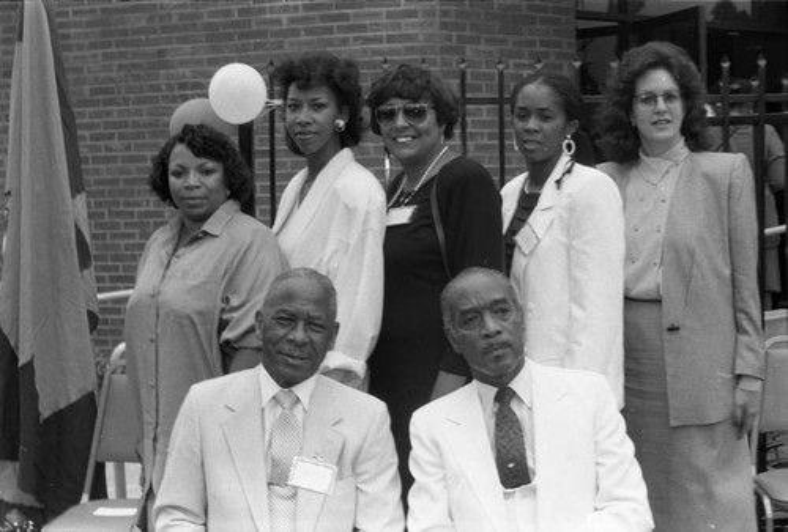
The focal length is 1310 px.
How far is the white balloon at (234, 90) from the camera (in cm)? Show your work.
Edges: (237, 62), (237, 125)
Actual size ≈ 22.1 cm
Apparent size = 125 - 62 = 63 px
Depth = focal length · actual size / apparent size = 1310 · 22.1 / 63 = 459.5 cm
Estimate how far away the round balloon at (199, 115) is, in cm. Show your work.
Edges: (168, 124), (237, 127)
Actual size ≈ 25.0 cm
Apparent size = √((237 - 168)² + (127 - 124)²) = 69 px
Depth = focal length · actual size / apparent size = 1310 · 25.0 / 69 = 474.6 cm
